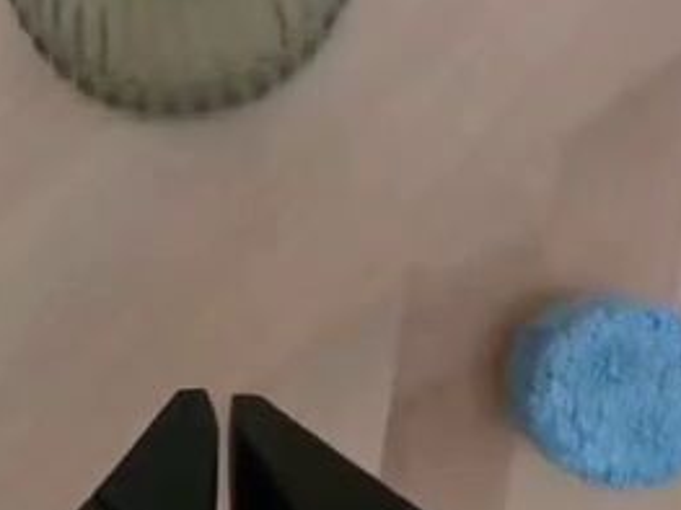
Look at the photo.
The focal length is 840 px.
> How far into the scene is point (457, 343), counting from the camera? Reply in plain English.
Looking through the camera, point (457, 343) is about 326 millimetres away.
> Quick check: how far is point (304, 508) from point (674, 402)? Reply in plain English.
A straight line from point (304, 508) to point (674, 402) would be 247 millimetres long.
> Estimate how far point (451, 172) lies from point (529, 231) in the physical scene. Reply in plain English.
The actual distance between point (529, 231) and point (451, 172) is close to 161 millimetres.
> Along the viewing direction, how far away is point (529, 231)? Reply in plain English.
The distance between the lens and point (529, 231) is 327 millimetres.
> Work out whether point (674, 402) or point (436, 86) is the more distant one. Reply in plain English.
Comparing how far point (674, 402) and point (436, 86) are from the camera, the farther is point (674, 402).
